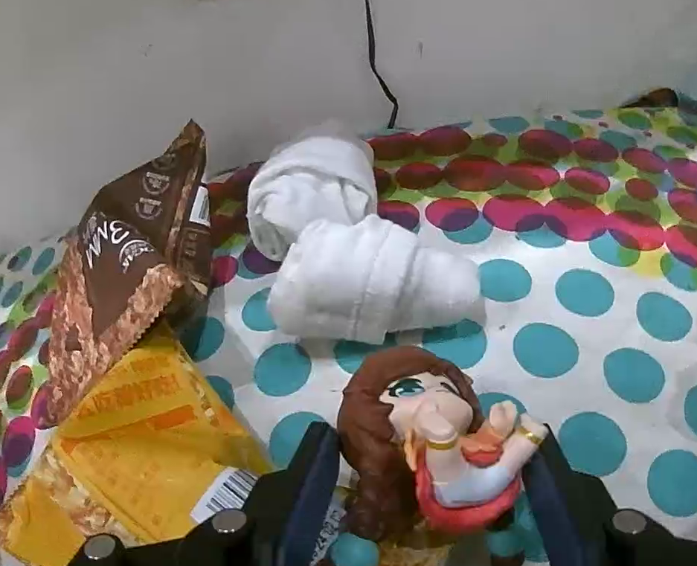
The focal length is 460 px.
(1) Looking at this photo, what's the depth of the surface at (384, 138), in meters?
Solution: 0.276 m
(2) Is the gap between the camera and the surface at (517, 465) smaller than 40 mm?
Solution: No
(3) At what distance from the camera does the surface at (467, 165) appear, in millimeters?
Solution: 242 mm
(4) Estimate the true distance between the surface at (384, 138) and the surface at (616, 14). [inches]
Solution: 6.9 in
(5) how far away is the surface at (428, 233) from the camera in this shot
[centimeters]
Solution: 21.1 cm
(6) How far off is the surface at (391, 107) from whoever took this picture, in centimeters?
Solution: 27.2 cm
